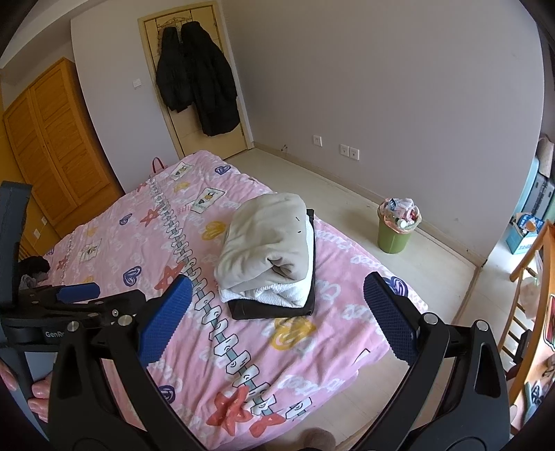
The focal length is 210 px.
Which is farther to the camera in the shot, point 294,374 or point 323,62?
point 323,62

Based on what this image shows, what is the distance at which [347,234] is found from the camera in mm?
1401

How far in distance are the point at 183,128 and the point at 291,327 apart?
248.7 cm

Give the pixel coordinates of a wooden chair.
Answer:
[544, 277]

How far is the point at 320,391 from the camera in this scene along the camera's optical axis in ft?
1.257

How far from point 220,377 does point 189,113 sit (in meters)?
2.581

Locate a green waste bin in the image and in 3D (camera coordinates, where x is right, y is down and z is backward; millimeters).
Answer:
[395,229], at (622, 66, -1004)

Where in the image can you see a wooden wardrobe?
(59, 139)

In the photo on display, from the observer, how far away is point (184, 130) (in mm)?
2254

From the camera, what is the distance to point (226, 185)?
1177 millimetres

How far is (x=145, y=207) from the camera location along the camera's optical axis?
4.063 ft

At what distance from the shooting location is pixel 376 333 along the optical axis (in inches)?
17.54

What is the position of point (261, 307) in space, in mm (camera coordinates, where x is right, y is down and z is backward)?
(-45, 249, -546)

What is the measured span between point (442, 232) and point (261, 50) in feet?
7.474

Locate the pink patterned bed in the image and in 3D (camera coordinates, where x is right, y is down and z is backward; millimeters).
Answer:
(146, 243), at (-683, 136, -946)

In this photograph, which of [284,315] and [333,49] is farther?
[333,49]

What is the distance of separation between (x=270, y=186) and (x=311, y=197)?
1.481ft

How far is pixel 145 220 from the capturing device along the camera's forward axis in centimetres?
112.2

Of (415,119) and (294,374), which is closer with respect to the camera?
(294,374)

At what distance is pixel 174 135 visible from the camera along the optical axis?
2.211 meters

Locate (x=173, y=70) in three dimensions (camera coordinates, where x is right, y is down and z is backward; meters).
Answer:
(-1.108, -1.557, -1.667)
